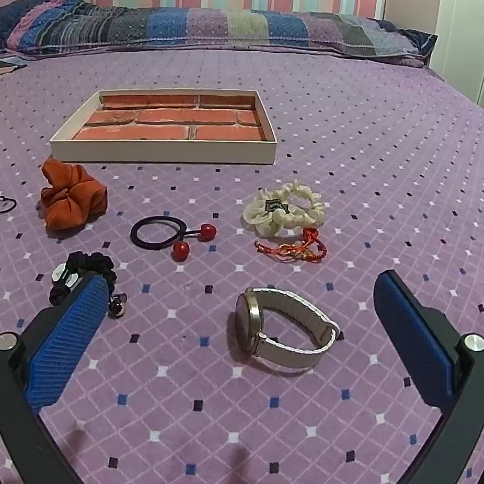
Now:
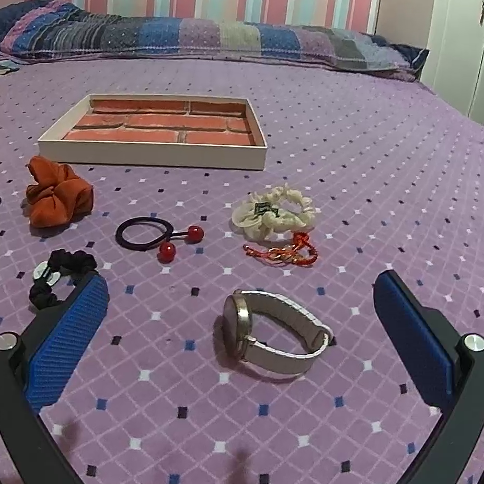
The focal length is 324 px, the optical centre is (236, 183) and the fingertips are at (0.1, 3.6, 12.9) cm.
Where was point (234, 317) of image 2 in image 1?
[246, 314]
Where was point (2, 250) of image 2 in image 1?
[20, 253]
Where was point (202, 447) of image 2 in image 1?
[217, 437]
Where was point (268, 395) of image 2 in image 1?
[279, 388]
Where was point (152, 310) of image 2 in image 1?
[168, 308]
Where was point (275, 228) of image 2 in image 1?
[285, 224]
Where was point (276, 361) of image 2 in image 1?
[286, 357]
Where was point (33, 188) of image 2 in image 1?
[48, 191]
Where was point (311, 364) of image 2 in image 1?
[320, 358]
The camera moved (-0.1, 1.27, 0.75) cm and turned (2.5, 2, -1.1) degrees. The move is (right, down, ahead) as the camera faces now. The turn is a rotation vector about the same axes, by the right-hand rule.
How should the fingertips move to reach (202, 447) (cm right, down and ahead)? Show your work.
Same point in image 1: (217, 437)
Lens distortion: large, but it has little effect on this depth
Corrected for the turn = (217, 437) rotated by (-2.5, -2, 1.1) degrees = (200, 461)
Shift in y = 461 - 447 = 14 px
Pixels from centre = 461 - 183 = 278 px
Depth = (focal length · move down - pixels from centre · move ahead) / shift = (324 · 1.27 - 278 · 0.75) / 14 = (411.48 - 208.5) / 14 = 202.98 / 14 = 14.5 cm
Right of the camera ≈ -2.1 cm
Down from the camera ≈ 15.8 cm
Offset = (right, down, depth) - fingertips = (-2.1, 15.8, 14.5) - (0.1, 3.6, 12.9) = (-2.2, 12.2, 1.6) cm
Would closing now pinch that exact spot? no
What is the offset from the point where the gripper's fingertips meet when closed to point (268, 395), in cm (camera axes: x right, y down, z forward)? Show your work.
Same point in image 1: (279, 388)
Lens distortion: large, but it has little effect on this depth
Corrected for the turn = (279, 388) rotated by (-2.5, -2, 1.1) degrees = (264, 408)
Shift in y = 408 - 395 = 13 px
Pixels from centre = 408 - 183 = 225 px
Depth = (focal length · move down - pixels from centre · move ahead) / shift = (324 · 1.27 - 225 · 0.75) / 13 = (411.48 - 168.75) / 13 = 242.73 / 13 = 18.7 cm
Right of the camera ≈ 2.2 cm
Down from the camera ≈ 14.6 cm
Offset = (right, down, depth) - fingertips = (2.2, 14.6, 18.7) - (0.1, 3.6, 12.9) = (2.1, 11.0, 5.8) cm
Would closing now pinch that exact spot? no
